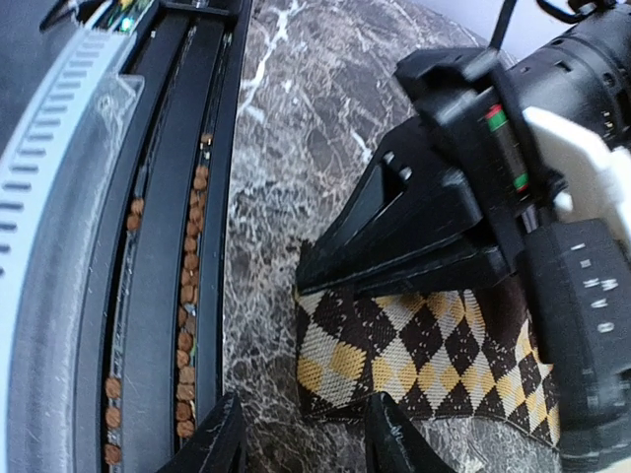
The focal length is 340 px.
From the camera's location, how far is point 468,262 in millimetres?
107

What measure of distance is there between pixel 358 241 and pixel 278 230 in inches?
2.13

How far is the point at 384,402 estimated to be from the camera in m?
0.08

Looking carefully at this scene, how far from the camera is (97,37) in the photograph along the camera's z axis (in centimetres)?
17.8

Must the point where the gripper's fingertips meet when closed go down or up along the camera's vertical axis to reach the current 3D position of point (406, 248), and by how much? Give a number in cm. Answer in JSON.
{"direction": "up", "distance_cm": 4.8}

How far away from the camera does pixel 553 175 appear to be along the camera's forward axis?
8.7 cm

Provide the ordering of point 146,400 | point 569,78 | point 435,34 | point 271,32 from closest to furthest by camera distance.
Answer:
point 569,78 < point 146,400 < point 271,32 < point 435,34

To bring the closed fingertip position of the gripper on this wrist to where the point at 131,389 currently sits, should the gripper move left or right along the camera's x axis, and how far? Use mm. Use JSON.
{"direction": "left", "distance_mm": 67}

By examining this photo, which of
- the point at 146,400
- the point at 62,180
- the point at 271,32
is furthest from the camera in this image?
the point at 271,32

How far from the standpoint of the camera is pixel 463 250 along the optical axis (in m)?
0.11

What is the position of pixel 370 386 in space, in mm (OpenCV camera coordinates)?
(25, 58, 120)

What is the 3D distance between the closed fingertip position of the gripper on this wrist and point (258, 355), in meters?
0.04

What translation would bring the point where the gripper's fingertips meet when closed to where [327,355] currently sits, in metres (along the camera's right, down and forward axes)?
(0.008, -0.009, 0.026)

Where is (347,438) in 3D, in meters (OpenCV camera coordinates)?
(0.018, 0.086, 0.127)

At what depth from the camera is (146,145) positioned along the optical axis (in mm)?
162

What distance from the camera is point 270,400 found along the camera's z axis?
0.413 ft

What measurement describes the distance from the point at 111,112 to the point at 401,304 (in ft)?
0.59

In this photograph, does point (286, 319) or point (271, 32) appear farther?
point (271, 32)

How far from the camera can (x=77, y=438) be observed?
9.1 centimetres

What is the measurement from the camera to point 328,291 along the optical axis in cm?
13.0

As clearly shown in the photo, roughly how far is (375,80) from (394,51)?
79 millimetres

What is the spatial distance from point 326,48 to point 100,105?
0.627 ft

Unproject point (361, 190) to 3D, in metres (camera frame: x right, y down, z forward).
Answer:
(0.023, -0.020, 0.141)

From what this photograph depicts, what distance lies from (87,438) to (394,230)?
0.14m

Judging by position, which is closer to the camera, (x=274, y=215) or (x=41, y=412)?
(x=41, y=412)

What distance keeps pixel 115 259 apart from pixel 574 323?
154 millimetres

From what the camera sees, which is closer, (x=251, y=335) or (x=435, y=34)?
(x=251, y=335)
